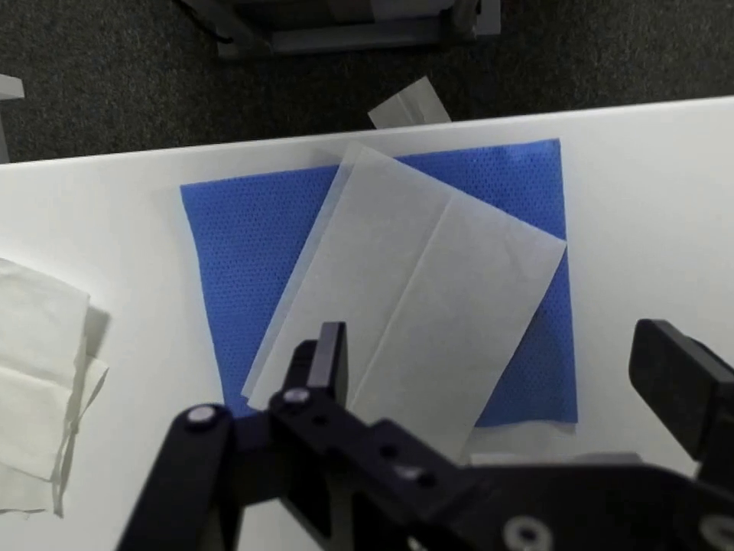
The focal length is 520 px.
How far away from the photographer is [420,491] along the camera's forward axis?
8.1 centimetres

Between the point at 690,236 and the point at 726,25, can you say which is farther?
the point at 726,25

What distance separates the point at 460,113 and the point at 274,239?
93.9 cm

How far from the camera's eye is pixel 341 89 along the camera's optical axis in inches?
47.24

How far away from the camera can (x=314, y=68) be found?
1.197 m

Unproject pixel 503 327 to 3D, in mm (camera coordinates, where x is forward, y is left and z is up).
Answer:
(347, -92, -35)

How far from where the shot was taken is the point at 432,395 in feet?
1.185

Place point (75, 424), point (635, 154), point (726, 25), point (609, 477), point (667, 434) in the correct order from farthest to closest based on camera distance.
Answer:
point (726, 25), point (75, 424), point (667, 434), point (635, 154), point (609, 477)

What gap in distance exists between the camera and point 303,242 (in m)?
0.354

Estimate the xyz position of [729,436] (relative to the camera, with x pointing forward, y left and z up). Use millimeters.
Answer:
(93, -66, -29)

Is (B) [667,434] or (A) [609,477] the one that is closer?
(A) [609,477]

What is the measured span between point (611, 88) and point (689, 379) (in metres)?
1.200

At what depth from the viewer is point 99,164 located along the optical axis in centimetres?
36.2

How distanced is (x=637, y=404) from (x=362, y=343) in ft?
0.640

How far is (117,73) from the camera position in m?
1.244

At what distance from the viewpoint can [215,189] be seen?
1.132ft

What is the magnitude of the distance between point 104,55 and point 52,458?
1.120m

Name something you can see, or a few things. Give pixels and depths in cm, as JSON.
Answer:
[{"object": "napkin", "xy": [430, 284], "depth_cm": 34.6}, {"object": "mat", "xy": [246, 230], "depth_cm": 35.3}]
